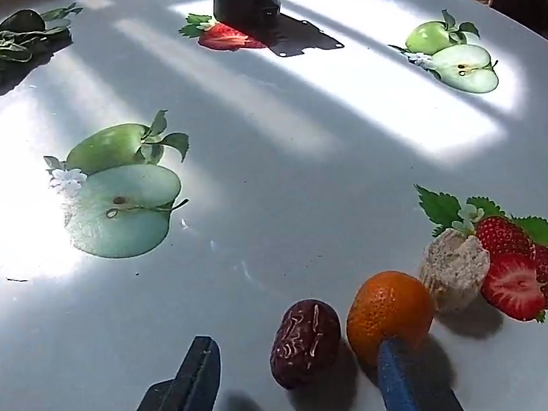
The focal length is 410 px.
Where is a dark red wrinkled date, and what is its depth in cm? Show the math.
Position in the image: (310, 332)
Endpoints: (297, 386), (315, 300)
Apparent size = √((315 - 297)² + (386 - 300)²) = 88 px
Physical size ≈ 2.8 cm
Distance from the camera = focal length · physical size / apparent size = 410 · 2.8 / 88 = 13.0 cm
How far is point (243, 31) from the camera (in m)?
0.287
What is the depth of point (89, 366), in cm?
12.4
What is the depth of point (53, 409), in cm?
11.2
